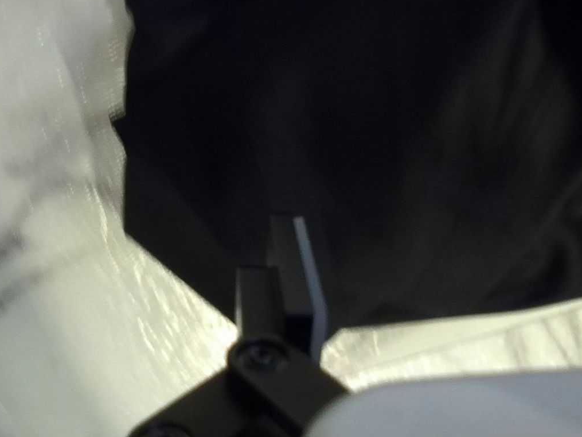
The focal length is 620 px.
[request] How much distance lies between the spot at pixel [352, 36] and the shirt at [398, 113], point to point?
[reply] 3.1 centimetres
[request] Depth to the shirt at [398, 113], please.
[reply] 22.6 centimetres
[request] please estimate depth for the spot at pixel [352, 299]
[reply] 26.3 centimetres
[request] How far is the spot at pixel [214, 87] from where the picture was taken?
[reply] 23.3 centimetres
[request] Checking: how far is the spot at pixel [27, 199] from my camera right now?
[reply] 28.1 centimetres
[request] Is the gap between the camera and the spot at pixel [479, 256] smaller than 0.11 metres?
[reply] no
